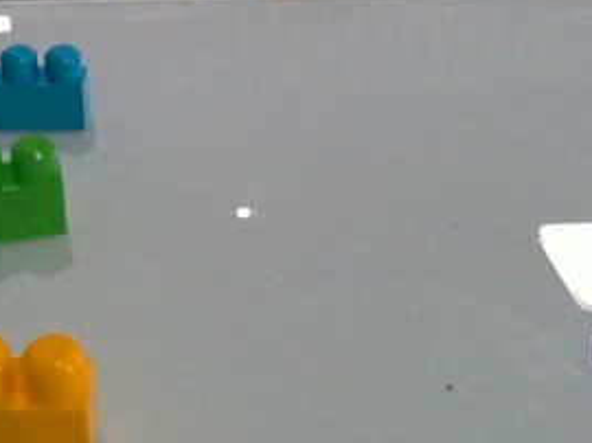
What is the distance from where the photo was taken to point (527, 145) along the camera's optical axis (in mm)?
656

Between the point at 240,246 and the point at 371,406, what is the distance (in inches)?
5.35

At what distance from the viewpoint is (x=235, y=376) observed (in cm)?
44.5

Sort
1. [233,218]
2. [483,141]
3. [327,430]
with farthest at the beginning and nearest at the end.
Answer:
[483,141]
[233,218]
[327,430]

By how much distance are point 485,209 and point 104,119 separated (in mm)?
276

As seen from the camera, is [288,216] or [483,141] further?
[483,141]

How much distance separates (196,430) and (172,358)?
1.84 inches

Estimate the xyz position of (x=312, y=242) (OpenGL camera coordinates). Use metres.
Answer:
(0.008, -0.012, -0.541)

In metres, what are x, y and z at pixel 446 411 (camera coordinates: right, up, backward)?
(0.068, -0.088, -0.442)

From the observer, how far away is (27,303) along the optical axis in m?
0.472

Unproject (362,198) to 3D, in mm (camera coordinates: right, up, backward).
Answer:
(41, 16, -586)

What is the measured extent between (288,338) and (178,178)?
0.161 meters

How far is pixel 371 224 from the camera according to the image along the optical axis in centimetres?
56.1

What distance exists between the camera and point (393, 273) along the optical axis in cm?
52.4

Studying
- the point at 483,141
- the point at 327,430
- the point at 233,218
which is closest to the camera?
the point at 327,430

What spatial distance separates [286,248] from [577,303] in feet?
0.527

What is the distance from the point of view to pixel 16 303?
1.544 ft

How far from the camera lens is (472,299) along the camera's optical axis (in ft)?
1.678

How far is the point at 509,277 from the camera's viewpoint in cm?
52.8

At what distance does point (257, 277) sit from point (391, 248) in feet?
0.284

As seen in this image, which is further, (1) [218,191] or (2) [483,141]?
(2) [483,141]

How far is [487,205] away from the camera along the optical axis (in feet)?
1.934
